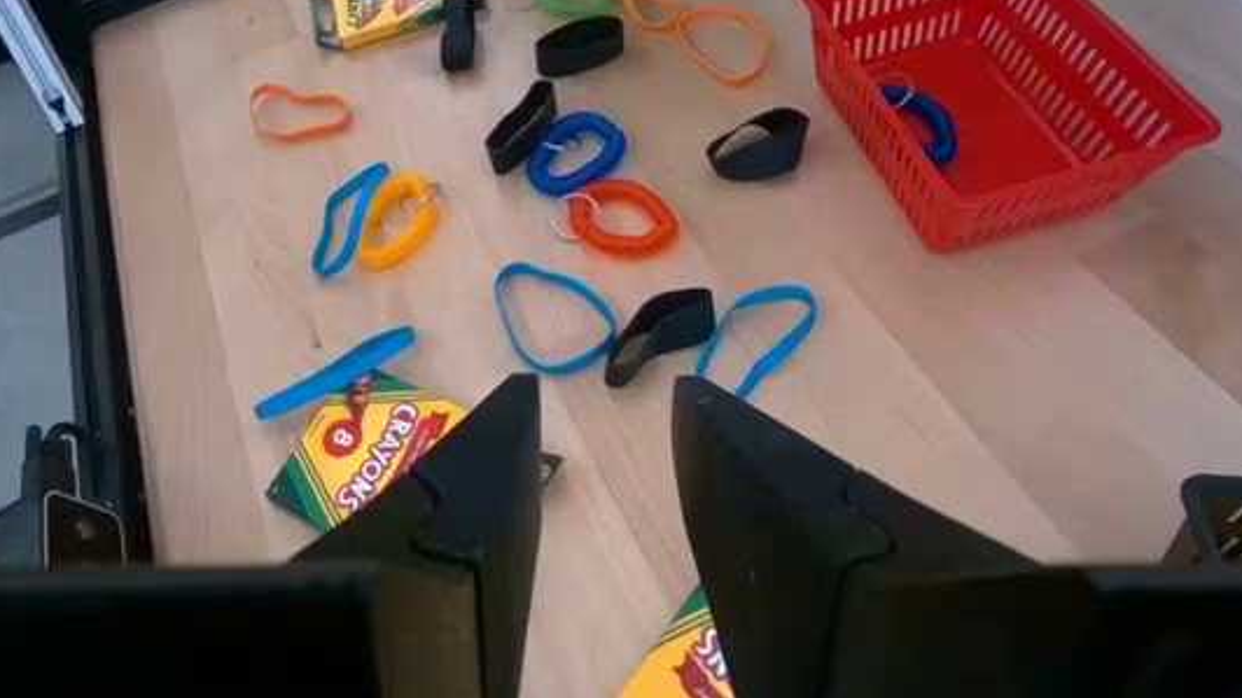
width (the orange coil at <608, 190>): 2 in
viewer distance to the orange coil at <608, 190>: 16 in
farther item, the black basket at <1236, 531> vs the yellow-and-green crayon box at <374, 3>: the yellow-and-green crayon box
